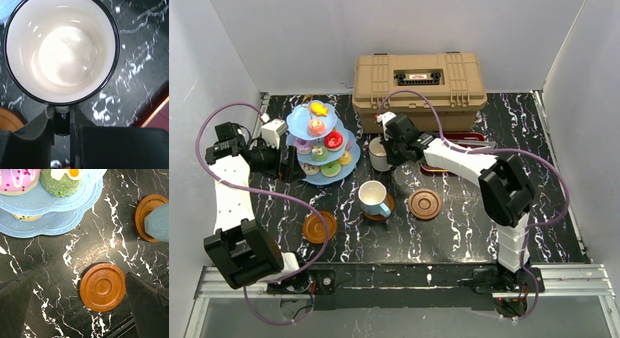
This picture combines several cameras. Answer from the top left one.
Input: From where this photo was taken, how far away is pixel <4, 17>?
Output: The depth is 19.0 centimetres.
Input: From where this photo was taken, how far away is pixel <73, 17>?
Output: The depth is 12.1 centimetres.
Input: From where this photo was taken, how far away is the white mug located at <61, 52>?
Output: The depth is 13.1 centimetres.
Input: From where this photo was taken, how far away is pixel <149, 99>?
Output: The depth is 22.5 centimetres.
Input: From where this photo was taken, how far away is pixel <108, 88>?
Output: The depth is 22.1 centimetres.
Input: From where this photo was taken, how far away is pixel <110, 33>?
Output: The depth is 11.6 centimetres.
